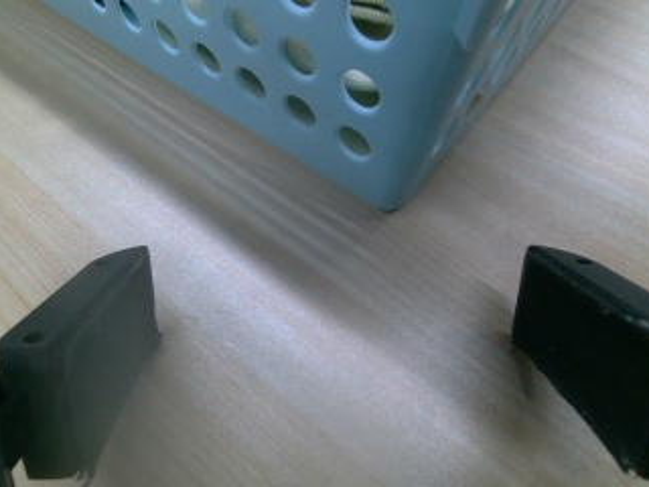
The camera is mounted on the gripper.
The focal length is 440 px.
**Question:** Ranking the spot at pixel (189, 268) and the spot at pixel (114, 313) by distance from the camera, which comes out farther? Return JSON.
**Answer:** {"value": "spot at pixel (189, 268)"}

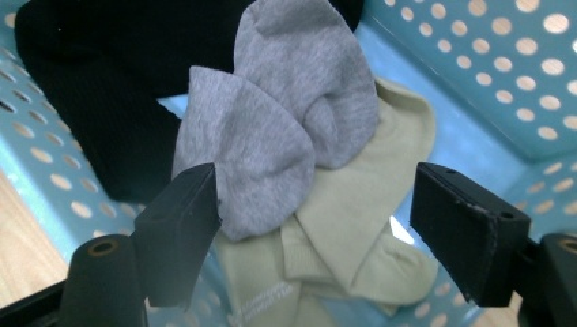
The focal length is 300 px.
**Question:** Ranking the spot at pixel (483, 104) and the spot at pixel (18, 117) by distance from the camera, which comes out farther? Return JSON.
**Answer:** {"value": "spot at pixel (483, 104)"}

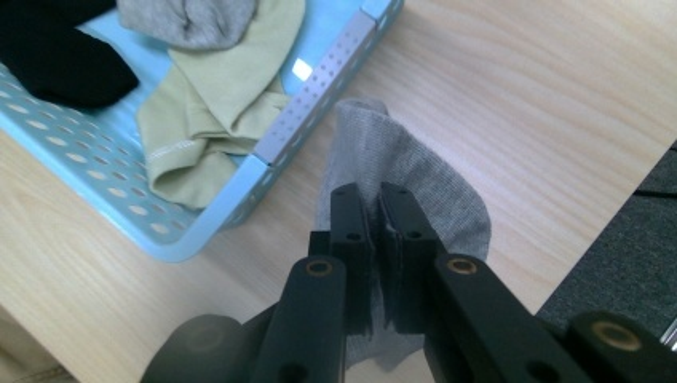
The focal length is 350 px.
**Question:** Ranking the spot at pixel (361, 142) and the spot at pixel (66, 138) by distance from the camera, which comes out farther? Return JSON.
**Answer:** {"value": "spot at pixel (66, 138)"}

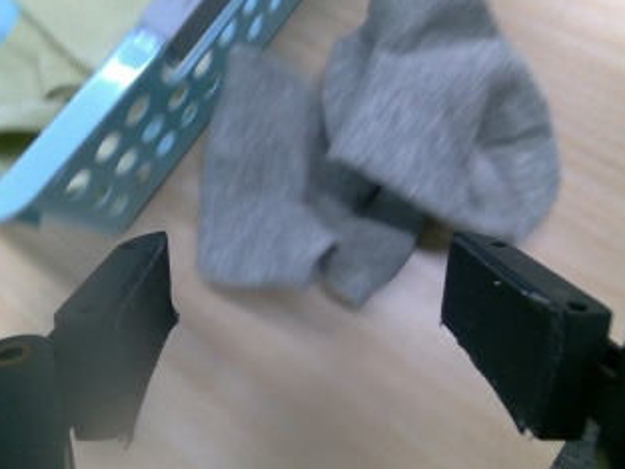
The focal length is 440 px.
**Question:** Ranking the spot at pixel (204, 270) and the spot at pixel (66, 212) by distance from the camera, which comes out farther? Return JSON.
**Answer:** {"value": "spot at pixel (204, 270)"}

